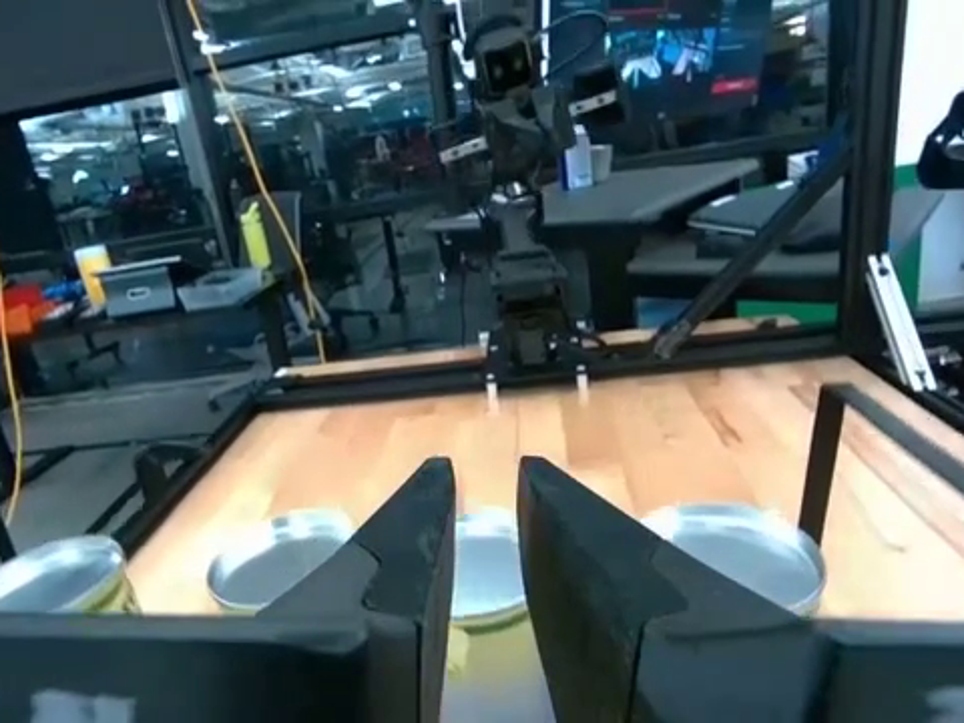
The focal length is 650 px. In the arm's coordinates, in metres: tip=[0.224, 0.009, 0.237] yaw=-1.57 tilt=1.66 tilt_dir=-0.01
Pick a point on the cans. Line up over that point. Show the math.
Cans: at (276, 563)
Going straight down, the gripper lands: below the picture
Error right in the picture ~ -0.088 m
Error up in the picture ~ 0.152 m
Picture right, in the arm's axes = (cos(yaw), sin(yaw)) = (cos(-1.57), sin(-1.57)) = (0.001, -1.000)
Picture up, in the arm's axes = (-sin(yaw), cos(yaw)) = (1.000, 0.001)
Move = error right * picture right + error up * picture up = -0.088 * (0.001, -1.000) + 0.152 * (1.000, 0.001) = (0.152, 0.088) m
New position = tip + move = (0.224, 0.009) + (0.152, 0.088) = (0.376, 0.097) m
Distance to move = sqrt(0.152**2 + 0.088**2) = 0.176 m
Lined up already (within 0.02 m)? 0.176 >= 0.02, so no
